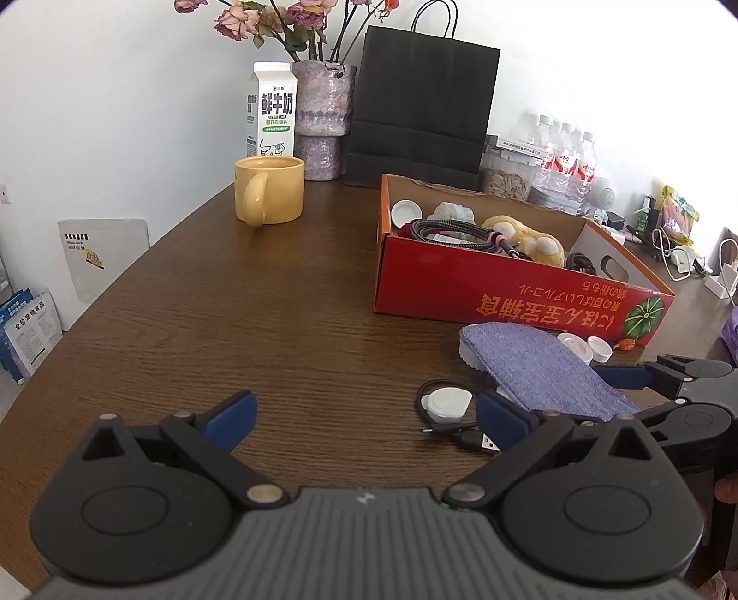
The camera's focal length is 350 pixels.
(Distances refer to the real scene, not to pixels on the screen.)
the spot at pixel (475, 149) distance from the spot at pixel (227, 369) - 585 mm
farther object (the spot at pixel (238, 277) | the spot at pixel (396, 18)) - the spot at pixel (396, 18)
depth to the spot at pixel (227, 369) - 219 mm
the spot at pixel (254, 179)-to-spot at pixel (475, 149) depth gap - 214 mm
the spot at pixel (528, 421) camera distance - 94 mm
